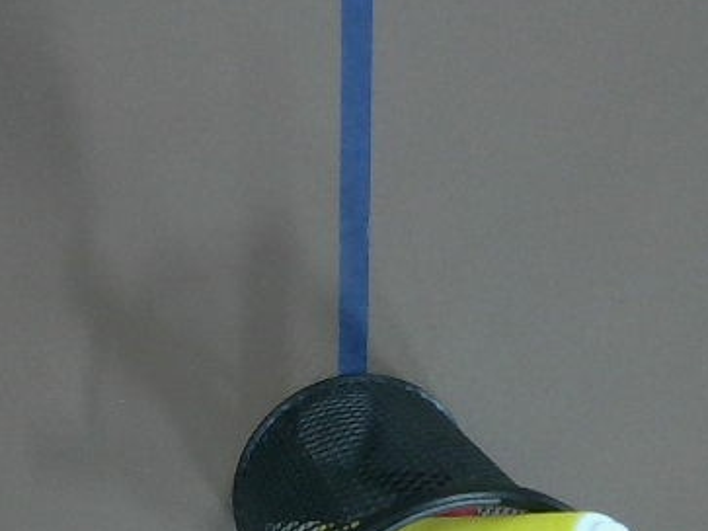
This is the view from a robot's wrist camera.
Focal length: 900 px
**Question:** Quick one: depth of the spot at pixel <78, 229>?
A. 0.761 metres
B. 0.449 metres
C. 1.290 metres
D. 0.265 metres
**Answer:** D. 0.265 metres

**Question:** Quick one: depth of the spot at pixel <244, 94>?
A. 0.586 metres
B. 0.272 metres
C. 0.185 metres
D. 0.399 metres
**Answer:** B. 0.272 metres

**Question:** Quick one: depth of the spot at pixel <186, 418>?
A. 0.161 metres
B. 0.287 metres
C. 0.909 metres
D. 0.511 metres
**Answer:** B. 0.287 metres

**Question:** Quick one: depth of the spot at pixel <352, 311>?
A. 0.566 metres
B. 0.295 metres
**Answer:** B. 0.295 metres

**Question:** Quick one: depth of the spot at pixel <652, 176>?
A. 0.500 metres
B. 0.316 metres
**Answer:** B. 0.316 metres

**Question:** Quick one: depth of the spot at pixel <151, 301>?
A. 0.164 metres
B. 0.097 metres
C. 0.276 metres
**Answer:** C. 0.276 metres

